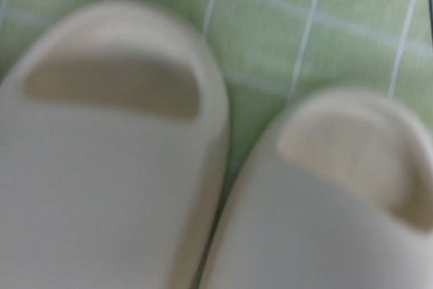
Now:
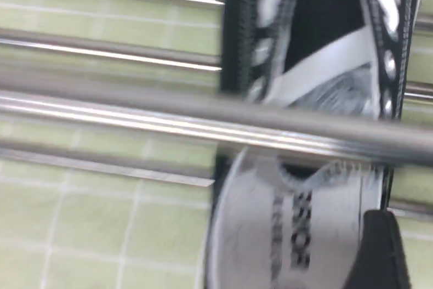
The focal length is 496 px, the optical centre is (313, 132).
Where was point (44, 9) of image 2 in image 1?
out of view
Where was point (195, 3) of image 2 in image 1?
out of view
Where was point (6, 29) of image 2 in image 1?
out of view
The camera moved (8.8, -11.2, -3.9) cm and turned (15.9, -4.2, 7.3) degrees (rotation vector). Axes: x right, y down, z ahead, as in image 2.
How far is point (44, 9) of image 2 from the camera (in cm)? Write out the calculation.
Same point in image 1: out of view, so can't triangulate
Estimated depth ≈ 35.2 cm
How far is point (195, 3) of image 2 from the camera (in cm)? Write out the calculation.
Same point in image 1: out of view, so can't triangulate
Estimated depth ≈ 34.6 cm
